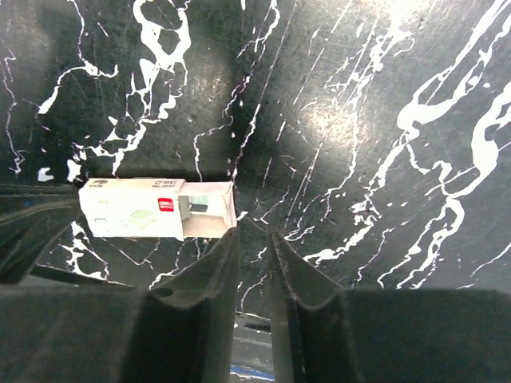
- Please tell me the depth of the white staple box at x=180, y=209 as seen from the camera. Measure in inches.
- Approximately 6.6in.
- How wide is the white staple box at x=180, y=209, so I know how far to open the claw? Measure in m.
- Approximately 0.033m.
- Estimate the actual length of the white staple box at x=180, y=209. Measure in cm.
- Approximately 8.3cm.
